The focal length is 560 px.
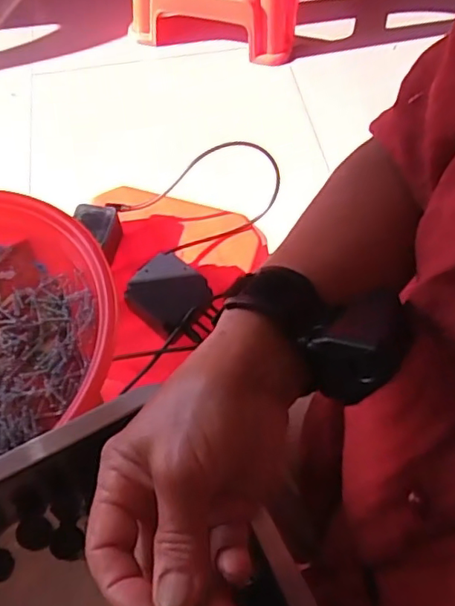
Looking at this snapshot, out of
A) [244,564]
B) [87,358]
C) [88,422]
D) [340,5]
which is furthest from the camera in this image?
[340,5]

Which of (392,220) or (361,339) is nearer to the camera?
(361,339)

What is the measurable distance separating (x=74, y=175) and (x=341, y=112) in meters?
0.722

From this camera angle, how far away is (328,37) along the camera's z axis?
1374mm

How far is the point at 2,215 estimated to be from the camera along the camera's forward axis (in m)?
0.433

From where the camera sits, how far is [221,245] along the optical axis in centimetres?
71.0

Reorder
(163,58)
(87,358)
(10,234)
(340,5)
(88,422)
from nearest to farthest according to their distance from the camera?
(88,422), (87,358), (10,234), (163,58), (340,5)

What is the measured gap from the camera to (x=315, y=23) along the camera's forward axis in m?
1.408

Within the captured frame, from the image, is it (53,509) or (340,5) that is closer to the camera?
(53,509)

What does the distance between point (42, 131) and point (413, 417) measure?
4.029 ft

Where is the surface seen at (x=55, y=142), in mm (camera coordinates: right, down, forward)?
(-424, -397, 1332)

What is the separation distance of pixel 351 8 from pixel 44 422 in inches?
59.00

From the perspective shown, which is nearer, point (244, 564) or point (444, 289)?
point (244, 564)

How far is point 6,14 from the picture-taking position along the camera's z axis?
147.3 cm

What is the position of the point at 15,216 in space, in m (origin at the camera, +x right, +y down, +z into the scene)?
(-0.166, -0.068, 0.429)

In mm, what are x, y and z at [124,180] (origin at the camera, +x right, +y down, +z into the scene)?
(-266, -319, 1411)

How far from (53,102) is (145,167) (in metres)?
0.273

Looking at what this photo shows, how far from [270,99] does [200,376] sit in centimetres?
126.6

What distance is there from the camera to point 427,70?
1.099 ft

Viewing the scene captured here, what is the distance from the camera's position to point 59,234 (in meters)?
0.414

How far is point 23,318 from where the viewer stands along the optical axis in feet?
1.307

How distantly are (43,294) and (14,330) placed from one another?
32mm

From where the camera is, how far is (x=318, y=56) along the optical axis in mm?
1353
